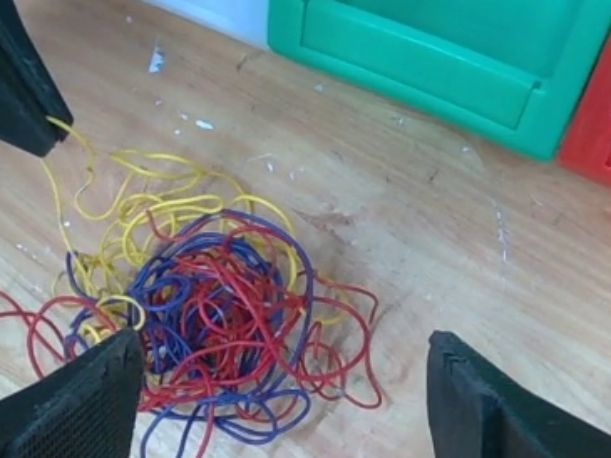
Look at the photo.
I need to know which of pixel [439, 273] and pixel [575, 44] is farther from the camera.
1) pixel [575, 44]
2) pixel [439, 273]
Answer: 2)
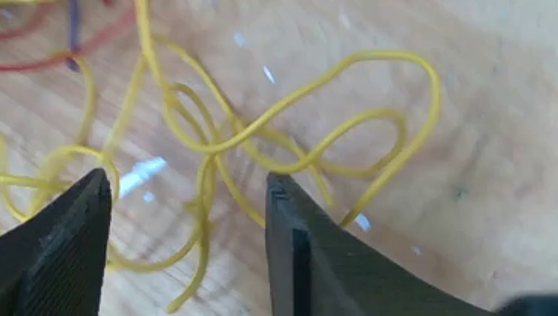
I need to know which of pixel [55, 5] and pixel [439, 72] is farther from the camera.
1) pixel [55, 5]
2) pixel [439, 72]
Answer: 1)
